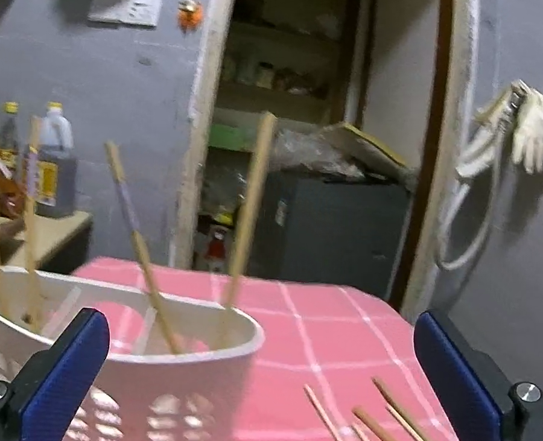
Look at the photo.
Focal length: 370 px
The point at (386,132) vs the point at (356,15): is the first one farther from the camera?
no

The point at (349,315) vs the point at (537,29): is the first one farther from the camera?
no

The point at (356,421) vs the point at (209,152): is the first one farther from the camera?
no

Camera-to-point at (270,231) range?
roughly 151 centimeters

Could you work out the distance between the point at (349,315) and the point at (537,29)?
roughly 95 centimeters

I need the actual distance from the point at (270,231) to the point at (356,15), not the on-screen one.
roughly 147 centimeters

